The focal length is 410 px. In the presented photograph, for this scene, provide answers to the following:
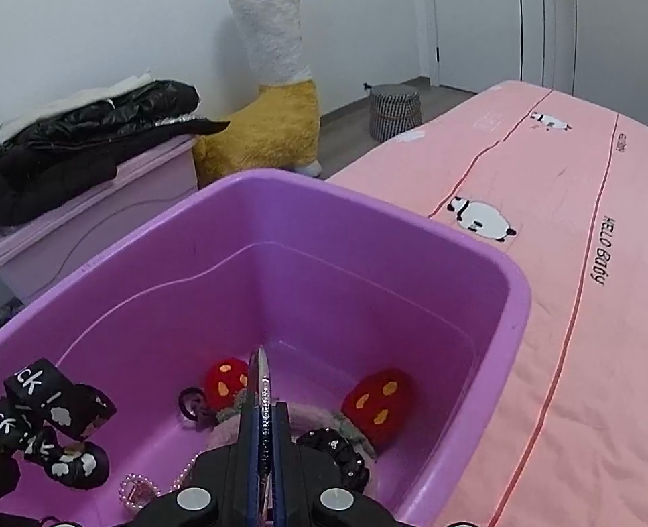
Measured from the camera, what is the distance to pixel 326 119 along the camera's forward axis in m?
2.31

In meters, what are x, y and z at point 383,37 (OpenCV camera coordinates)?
(0.443, -1.511, 2.450)

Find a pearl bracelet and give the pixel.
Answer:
(143, 490)

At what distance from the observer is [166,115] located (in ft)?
3.54

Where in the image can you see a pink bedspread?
(628,336)

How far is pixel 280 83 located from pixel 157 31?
21.20 inches

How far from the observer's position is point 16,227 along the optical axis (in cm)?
78.1

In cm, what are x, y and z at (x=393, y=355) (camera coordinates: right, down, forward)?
(6.1, 7.7, 34.8)

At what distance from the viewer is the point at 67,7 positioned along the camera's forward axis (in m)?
1.03

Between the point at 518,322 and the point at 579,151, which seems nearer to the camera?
the point at 518,322

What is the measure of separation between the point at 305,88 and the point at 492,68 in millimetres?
1744

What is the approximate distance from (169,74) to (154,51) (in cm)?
12.5

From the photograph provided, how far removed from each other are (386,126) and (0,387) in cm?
201.6

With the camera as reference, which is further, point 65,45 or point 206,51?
point 206,51

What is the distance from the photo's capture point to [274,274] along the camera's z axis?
386mm

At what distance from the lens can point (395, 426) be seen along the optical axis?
12.78 inches

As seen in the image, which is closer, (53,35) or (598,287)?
(598,287)

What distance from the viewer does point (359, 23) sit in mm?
2224

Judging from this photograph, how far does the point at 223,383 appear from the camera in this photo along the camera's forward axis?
0.35 m
